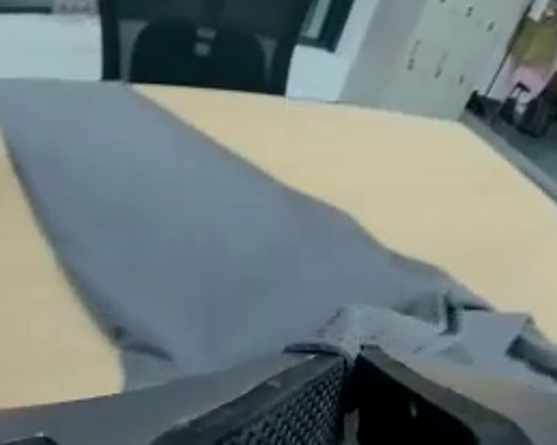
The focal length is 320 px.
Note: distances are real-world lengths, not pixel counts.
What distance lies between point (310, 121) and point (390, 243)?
213mm

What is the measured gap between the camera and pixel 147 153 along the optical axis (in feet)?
0.836

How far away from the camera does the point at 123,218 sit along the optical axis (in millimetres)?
213

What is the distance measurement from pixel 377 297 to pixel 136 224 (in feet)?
0.535

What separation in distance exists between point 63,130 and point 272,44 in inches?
23.22

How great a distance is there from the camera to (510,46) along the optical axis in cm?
228.3

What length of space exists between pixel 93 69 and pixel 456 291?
80.99 inches

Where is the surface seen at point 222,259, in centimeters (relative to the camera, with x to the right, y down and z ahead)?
(-3.5, 2.3, 20.7)

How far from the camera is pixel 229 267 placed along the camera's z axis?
0.204m

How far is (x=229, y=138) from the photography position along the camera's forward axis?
32.7 cm

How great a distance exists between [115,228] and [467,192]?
396 millimetres

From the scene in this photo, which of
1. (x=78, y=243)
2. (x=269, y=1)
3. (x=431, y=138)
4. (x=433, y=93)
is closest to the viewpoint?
(x=78, y=243)

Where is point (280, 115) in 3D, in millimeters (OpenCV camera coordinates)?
(0, -134, 397)

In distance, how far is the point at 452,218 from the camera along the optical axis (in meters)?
0.323

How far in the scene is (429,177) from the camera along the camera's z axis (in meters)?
0.379

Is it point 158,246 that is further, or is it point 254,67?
point 254,67

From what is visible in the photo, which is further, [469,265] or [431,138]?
[431,138]

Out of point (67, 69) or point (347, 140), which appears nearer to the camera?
point (347, 140)

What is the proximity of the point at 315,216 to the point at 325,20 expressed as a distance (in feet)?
8.216

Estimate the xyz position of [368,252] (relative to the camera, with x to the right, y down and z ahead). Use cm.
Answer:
(6.5, 2.3, 23.0)

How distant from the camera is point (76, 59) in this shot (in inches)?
62.14

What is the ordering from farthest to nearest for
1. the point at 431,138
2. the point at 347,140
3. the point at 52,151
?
the point at 431,138, the point at 347,140, the point at 52,151

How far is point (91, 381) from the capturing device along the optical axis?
5.74 inches
